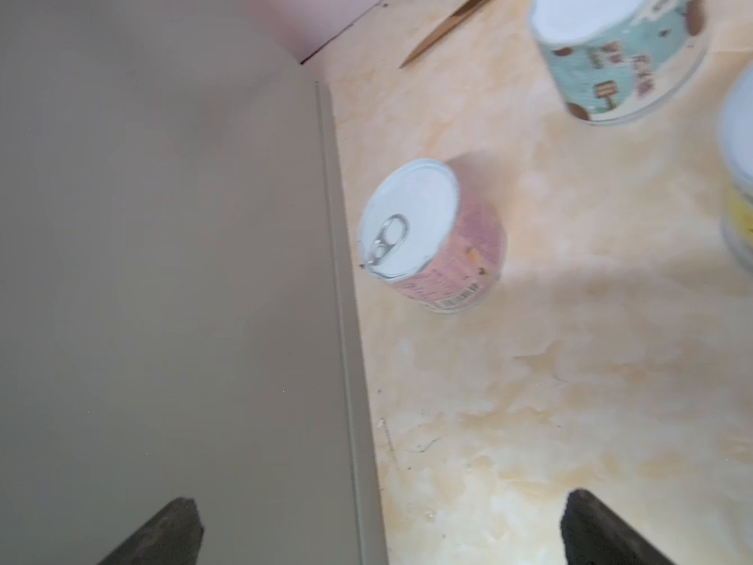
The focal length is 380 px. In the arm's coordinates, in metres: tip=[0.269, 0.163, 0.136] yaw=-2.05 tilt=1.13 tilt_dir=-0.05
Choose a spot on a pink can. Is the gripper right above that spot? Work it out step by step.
Pink can: at (433, 236)
Where the gripper would land: (551, 512)
Gap right in the picture ≈ -0.016 m
Gap up in the picture ≈ 0.126 m
Picture right, in the arm's axes = (cos(yaw), sin(yaw)) = (cos(-2.05), sin(-2.05)) = (-0.461, -0.887)
Picture up, in the arm's axes = (-sin(yaw), cos(yaw)) = (0.887, -0.461)
Move = gap right · picture right + gap up · picture up = -0.016 · (-0.461, -0.887) + 0.126 · (0.887, -0.461) = (0.119, -0.044) m
Target = tip + move = (0.269, 0.163) + (0.119, -0.044) = (0.388, 0.119) m
Distance to move = √(0.119² + (-0.044)²) = 0.127 m
Lined up (within 0.02 m)? 0.127 ≥ 0.02, so no
